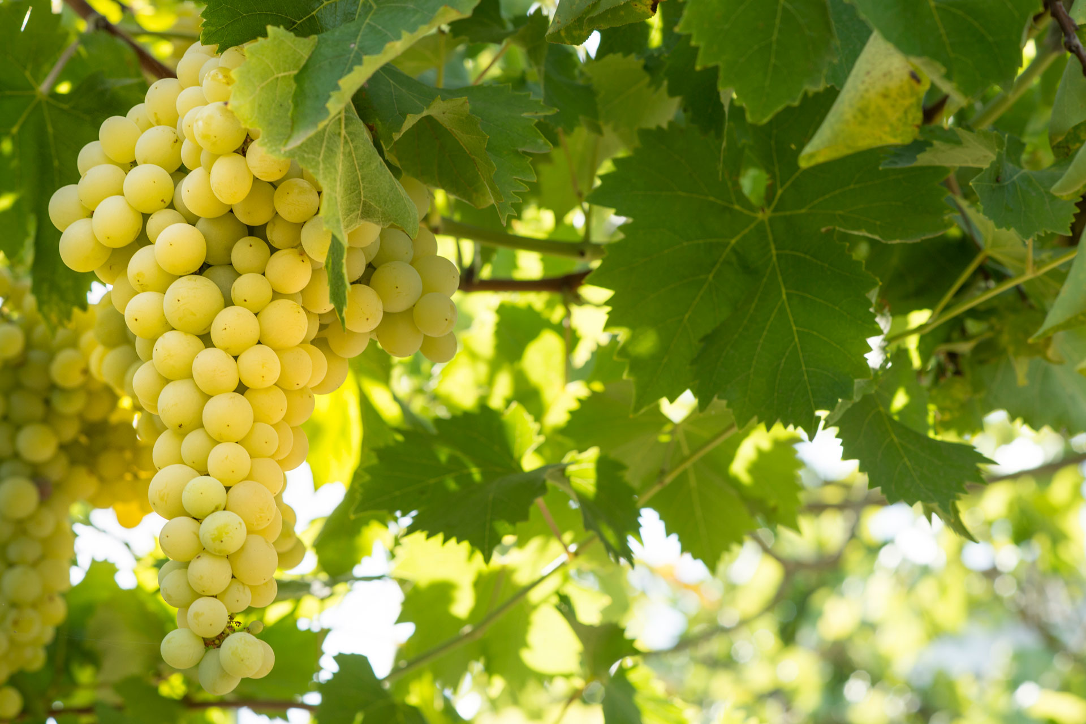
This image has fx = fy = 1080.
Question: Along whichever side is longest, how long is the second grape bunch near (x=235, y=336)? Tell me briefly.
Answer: I'd put the second grape bunch near (x=235, y=336) at 8.8in.

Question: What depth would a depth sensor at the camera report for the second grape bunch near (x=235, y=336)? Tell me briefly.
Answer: I'd say 15.0in.

